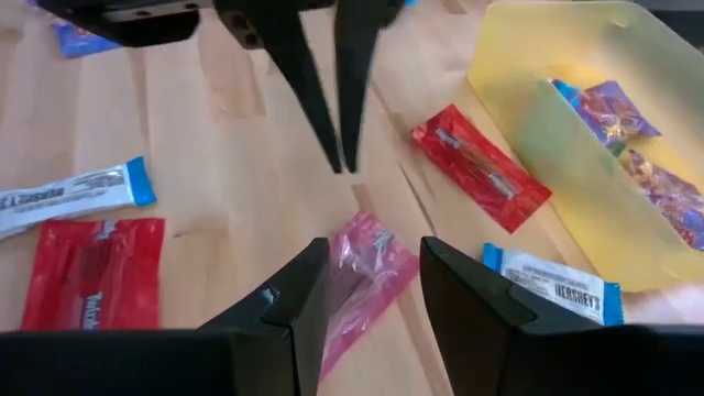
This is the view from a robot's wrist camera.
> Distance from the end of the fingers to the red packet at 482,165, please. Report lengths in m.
0.199 m
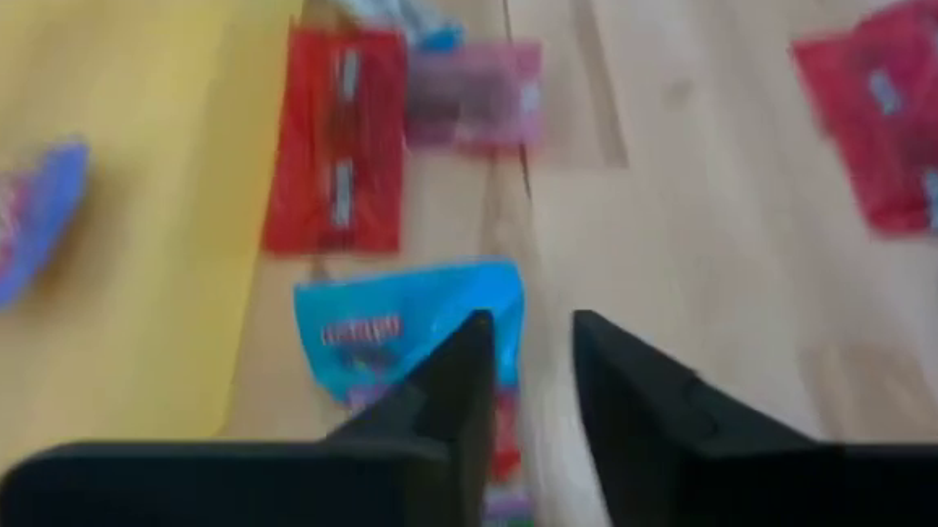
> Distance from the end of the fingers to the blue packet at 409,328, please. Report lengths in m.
0.048 m
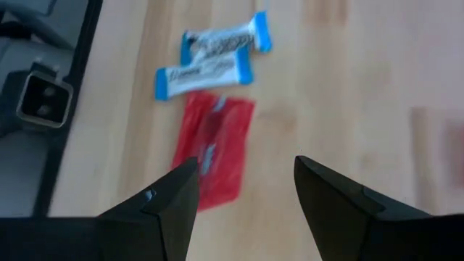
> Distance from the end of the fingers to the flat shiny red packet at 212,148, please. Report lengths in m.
0.097 m
